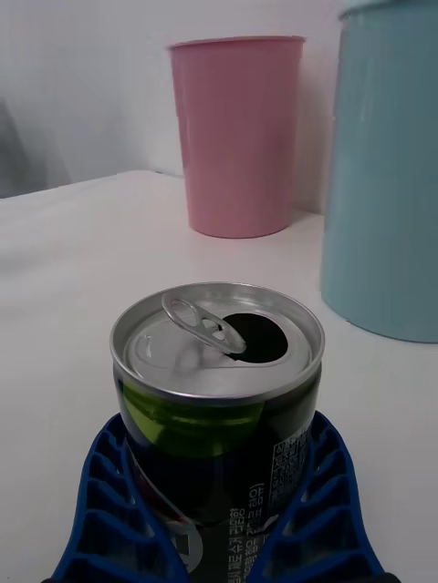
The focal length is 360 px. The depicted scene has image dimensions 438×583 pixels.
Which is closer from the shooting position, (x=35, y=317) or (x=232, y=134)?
(x=35, y=317)

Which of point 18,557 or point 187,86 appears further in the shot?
point 187,86

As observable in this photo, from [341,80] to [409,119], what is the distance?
2.30 inches

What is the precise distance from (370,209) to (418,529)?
0.196 metres

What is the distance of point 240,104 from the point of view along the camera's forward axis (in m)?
0.404

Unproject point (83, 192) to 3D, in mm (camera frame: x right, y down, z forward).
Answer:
(-279, -216, 758)

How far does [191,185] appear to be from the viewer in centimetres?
48.7

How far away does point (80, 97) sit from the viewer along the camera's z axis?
991 millimetres

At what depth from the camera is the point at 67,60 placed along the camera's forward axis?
961 millimetres

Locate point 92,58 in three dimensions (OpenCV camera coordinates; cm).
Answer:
(-30.1, -57.9, 86.9)

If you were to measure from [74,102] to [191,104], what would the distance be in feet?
2.598

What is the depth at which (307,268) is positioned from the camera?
408mm

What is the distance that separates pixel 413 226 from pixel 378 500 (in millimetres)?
174

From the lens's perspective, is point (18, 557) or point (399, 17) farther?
point (399, 17)

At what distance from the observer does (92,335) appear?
0.321 meters

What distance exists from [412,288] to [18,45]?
1446 mm

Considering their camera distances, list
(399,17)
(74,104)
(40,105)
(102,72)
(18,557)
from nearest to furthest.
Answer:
(18,557)
(399,17)
(102,72)
(74,104)
(40,105)

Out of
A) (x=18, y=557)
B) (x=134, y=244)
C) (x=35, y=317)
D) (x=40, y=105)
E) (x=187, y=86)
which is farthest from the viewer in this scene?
(x=40, y=105)

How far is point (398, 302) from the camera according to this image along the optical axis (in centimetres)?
27.7

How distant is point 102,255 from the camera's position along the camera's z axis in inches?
18.60

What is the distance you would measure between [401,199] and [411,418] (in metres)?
0.144

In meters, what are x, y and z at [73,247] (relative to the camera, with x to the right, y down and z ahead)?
(-0.199, -0.066, 0.504)

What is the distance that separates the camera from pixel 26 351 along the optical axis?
30.6cm
